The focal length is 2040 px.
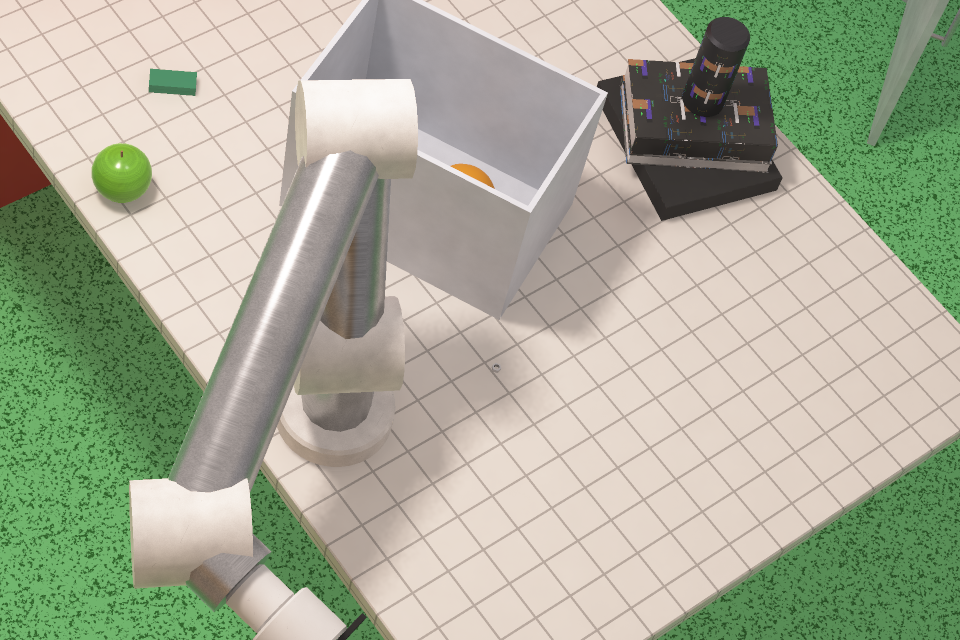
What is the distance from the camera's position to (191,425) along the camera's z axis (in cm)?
194.2

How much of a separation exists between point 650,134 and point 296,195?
635 mm

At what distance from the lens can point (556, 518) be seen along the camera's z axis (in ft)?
7.451

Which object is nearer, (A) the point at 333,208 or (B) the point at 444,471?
(A) the point at 333,208

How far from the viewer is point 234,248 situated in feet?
7.871

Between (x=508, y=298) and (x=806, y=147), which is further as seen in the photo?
(x=806, y=147)

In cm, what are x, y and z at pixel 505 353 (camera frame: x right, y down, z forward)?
(3.0, 3.9, 237.7)

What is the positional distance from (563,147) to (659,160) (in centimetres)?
15.4

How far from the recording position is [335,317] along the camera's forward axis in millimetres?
2109

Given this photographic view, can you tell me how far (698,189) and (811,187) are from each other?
16.4cm

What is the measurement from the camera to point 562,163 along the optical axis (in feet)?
7.414

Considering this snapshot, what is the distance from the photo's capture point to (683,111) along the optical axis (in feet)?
8.229

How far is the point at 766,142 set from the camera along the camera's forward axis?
250.1 cm

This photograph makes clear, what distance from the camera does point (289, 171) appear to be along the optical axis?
2377 millimetres

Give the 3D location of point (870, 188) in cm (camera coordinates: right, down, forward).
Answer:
(66.1, -22.2, 344.5)

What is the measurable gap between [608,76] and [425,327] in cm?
46.6

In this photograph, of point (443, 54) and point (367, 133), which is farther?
point (443, 54)
